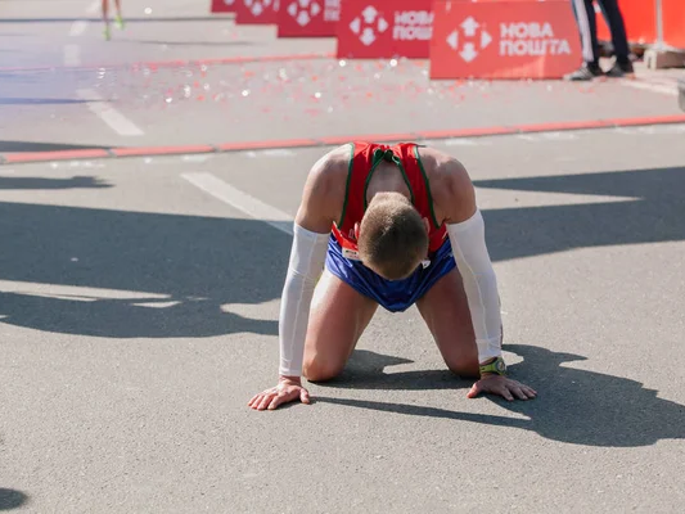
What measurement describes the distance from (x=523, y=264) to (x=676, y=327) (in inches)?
56.2

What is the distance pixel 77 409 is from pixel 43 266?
2.45 meters

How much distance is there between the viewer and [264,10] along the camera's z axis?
78.8ft

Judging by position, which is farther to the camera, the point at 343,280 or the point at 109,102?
the point at 109,102

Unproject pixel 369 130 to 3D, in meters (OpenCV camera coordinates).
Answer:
(0.24, -1.13, 11.81)

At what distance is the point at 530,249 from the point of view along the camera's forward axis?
7737 millimetres

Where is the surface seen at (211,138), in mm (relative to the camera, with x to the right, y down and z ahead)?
(-1150, -1043, 11635)

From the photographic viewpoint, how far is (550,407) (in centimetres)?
513

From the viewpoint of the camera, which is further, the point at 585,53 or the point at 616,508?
the point at 585,53

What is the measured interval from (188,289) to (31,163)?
165 inches

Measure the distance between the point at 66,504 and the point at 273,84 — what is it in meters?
11.2

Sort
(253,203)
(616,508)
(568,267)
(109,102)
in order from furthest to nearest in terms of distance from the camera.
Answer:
1. (109,102)
2. (253,203)
3. (568,267)
4. (616,508)

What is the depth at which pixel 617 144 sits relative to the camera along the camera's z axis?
35.8 feet

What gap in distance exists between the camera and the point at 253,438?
4850 mm

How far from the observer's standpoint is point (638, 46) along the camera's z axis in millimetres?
15495

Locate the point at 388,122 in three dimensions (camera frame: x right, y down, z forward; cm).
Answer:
(43, -124, 1218)

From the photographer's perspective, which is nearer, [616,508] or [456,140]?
[616,508]

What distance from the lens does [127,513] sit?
422 cm

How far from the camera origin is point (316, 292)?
5.66 m

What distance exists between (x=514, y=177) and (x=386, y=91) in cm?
459

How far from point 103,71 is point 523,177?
8.04 meters

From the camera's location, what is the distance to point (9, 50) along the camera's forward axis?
18.5 m

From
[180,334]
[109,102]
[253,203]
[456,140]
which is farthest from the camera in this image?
[109,102]
